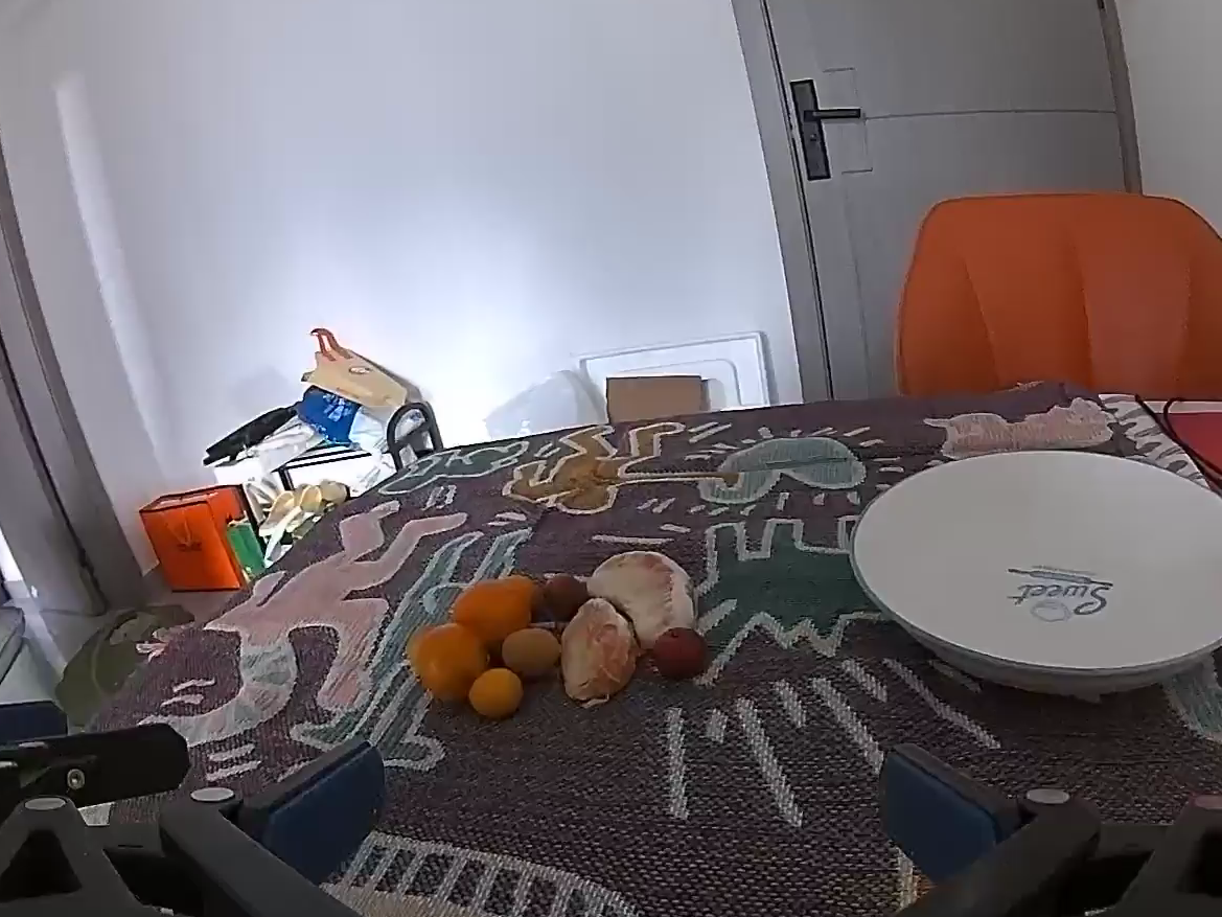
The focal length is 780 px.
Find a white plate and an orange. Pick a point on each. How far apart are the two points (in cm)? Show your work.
White plate: pixel (1047, 571), depth ≈ 35.7 cm
Orange: pixel (448, 656), depth ≈ 36.7 cm
Offset across the image ≈ 30.3 cm
Depth offset = 36.7 - 35.7 = 1.0 cm
Straight-line distance = √(offset across the image² + depth offset²) = √(30.3² + 1.0²) = 30.3 cm
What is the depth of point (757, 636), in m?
0.37
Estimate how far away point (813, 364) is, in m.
1.80
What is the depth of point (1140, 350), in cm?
73.3
